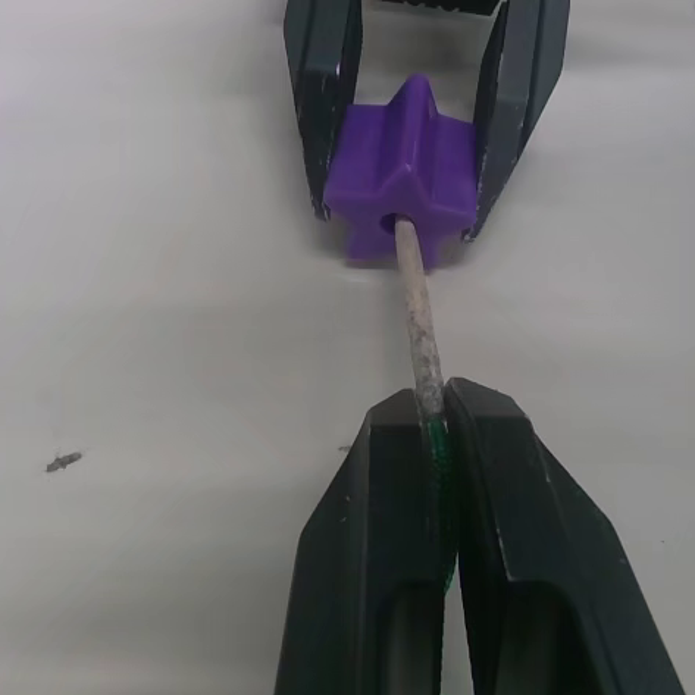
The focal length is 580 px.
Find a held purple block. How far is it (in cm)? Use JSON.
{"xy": [400, 175], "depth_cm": 11.1}
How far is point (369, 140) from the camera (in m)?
0.12
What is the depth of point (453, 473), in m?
0.08
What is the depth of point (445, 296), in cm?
13.1
